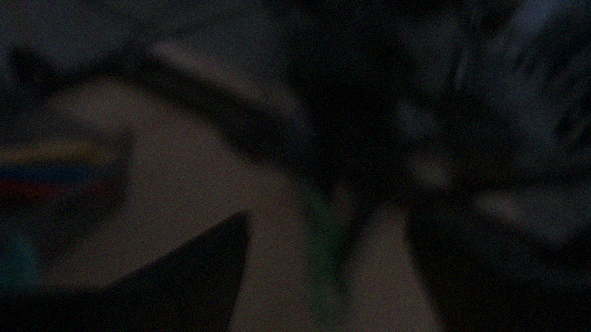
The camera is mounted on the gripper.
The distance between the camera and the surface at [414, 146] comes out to 16 centimeters.
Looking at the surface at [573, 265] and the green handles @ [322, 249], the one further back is the surface at [573, 265].
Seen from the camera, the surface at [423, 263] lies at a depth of 9 centimeters.
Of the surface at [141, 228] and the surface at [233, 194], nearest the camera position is the surface at [141, 228].
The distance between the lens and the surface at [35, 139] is 27 centimeters.
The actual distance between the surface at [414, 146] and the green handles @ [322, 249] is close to 7 centimeters.
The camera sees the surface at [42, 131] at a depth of 28 centimeters.
